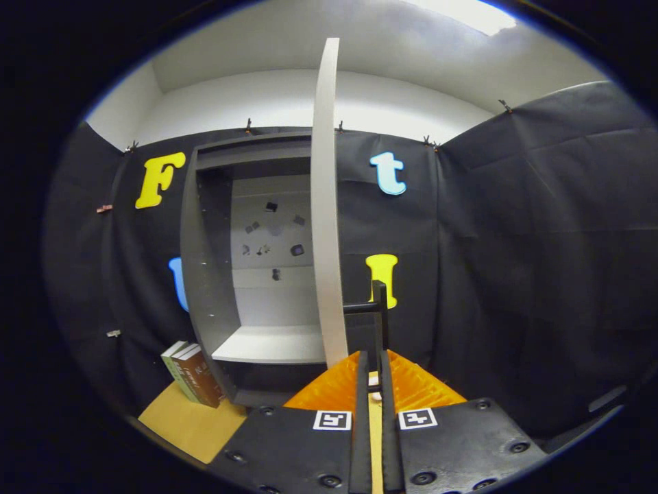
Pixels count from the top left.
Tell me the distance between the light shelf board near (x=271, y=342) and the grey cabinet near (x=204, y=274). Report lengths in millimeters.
299 mm

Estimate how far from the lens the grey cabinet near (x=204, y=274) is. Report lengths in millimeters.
559 mm

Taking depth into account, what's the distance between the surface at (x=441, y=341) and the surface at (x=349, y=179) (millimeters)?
1223 mm

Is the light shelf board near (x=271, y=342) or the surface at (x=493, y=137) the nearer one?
the light shelf board near (x=271, y=342)

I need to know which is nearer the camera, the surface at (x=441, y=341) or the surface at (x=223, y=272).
the surface at (x=223, y=272)

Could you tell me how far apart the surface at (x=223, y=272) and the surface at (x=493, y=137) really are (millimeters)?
1290 mm

